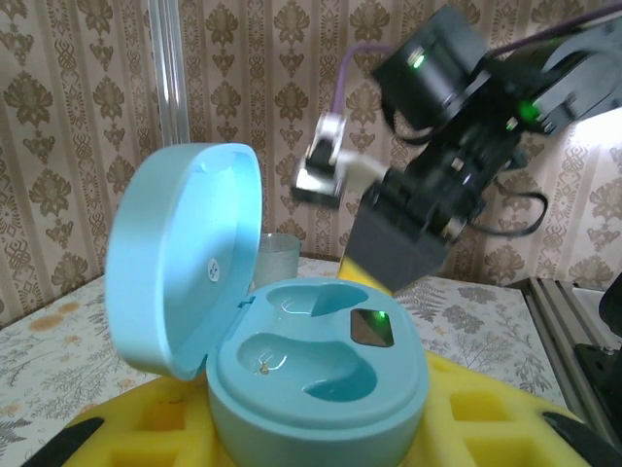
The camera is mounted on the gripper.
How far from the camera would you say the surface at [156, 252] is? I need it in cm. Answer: I'd estimate 4.8 centimeters.
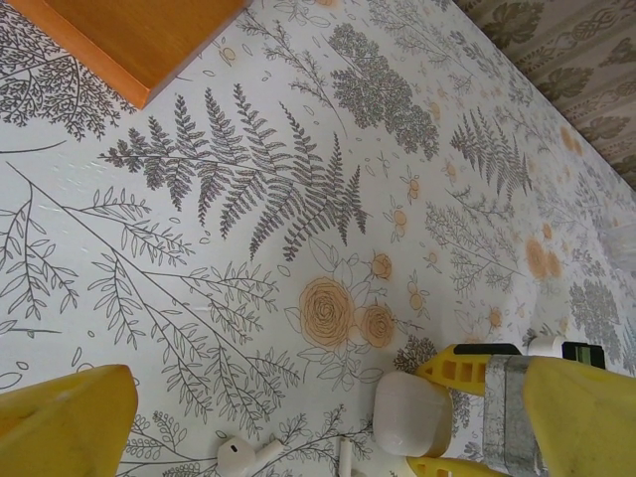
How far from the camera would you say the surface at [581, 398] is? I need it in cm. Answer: I'd estimate 7.0 centimeters.
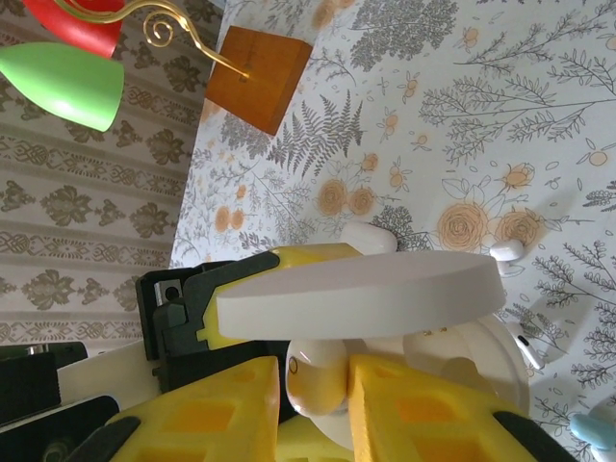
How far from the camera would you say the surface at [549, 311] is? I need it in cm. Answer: I'd estimate 24.7 centimeters.
